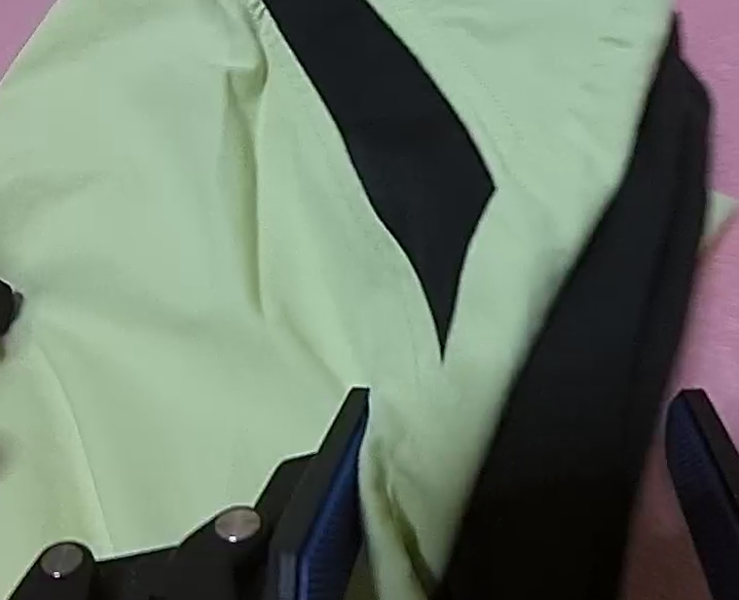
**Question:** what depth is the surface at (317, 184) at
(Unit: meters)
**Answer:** ~0.18 meters

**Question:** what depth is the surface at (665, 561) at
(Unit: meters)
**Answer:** ~0.15 meters

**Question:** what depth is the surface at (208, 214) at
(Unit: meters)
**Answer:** ~0.20 meters

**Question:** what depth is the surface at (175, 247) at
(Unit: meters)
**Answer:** ~0.20 meters

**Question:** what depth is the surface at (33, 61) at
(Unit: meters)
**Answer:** ~0.23 meters

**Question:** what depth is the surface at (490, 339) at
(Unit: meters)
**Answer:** ~0.14 meters

